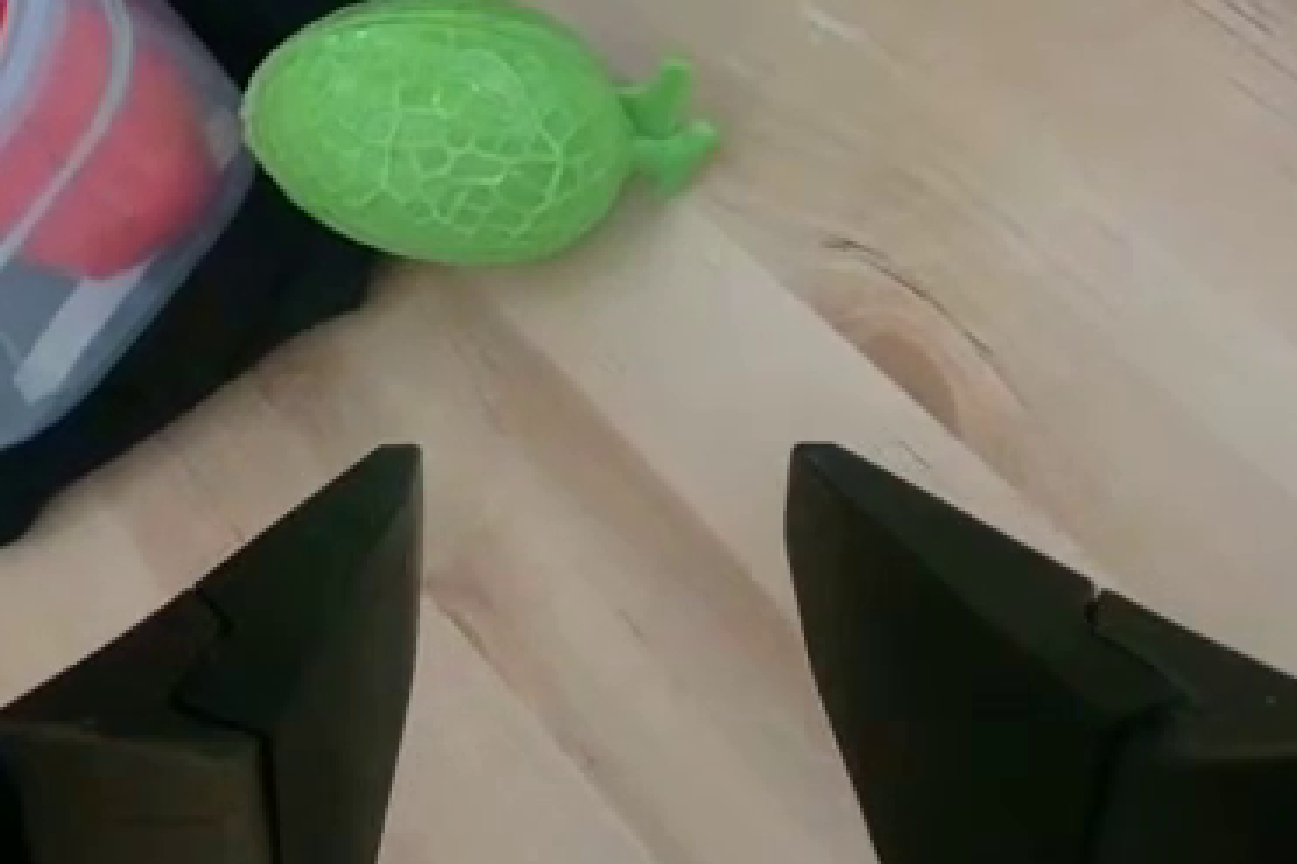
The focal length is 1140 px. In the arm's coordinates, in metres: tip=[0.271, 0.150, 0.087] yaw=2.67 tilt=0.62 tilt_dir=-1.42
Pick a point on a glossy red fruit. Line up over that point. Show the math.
Glossy red fruit: at (131, 201)
Going straight down, the gripper lands at: (797, 471)
Offset right in the picture ≈ -0.112 m
Offset up in the picture ≈ 0.048 m
Picture right, in the arm's axes = (cos(yaw), sin(yaw)) = (cos(2.67), sin(2.67)) = (-0.891, 0.454)
Picture up, in the arm's axes = (-sin(yaw), cos(yaw)) = (-0.454, -0.891)
Move = offset right * picture right + offset up * picture up = -0.112 * (-0.891, 0.454) + 0.048 * (-0.454, -0.891) = (0.078, -0.094) m
Goal = tip + move = (0.271, 0.150) + (0.078, -0.094) = (0.349, 0.056) m
Distance to move = sqrt(0.078^2 + (-0.094)^2) = 0.122 m
Already lined up (within 0.02 m)? 0.122 >= 0.02, so no
